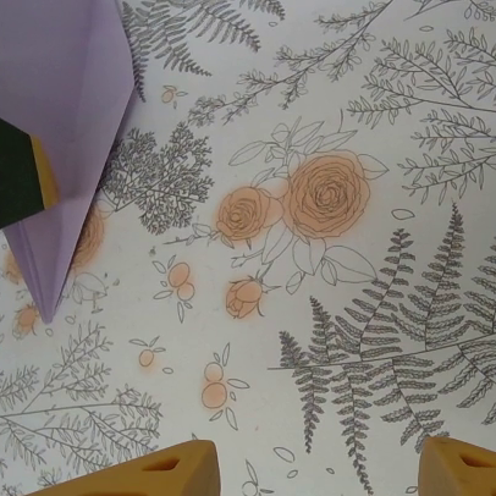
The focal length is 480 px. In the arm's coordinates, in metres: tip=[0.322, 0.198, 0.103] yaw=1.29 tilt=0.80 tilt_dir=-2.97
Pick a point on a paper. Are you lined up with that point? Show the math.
Paper: at (53, 53)
Spot straight below the gripper: (421, 439)
Offset right in the picture: about -0.206 m
Offset up in the picture: about 0.220 m
Picture right, in the arm's axes = (cos(yaw), sin(yaw)) = (cos(1.29), sin(1.29)) = (0.277, 0.961)
Picture up, in the arm's axes = (-sin(yaw), cos(yaw)) = (-0.961, 0.277)
Move = offset right * picture right + offset up * picture up = -0.206 * (0.277, 0.961) + 0.220 * (-0.961, 0.277) = (-0.268, -0.137) m
New position = tip + move = (0.322, 0.198) + (-0.268, -0.137) = (0.054, 0.061) m
Length of the move = sqrt((-0.268)^2 + (-0.137)^2) = 0.301 m
Lined up (within 0.02 m)? 0.301 >= 0.02, so no
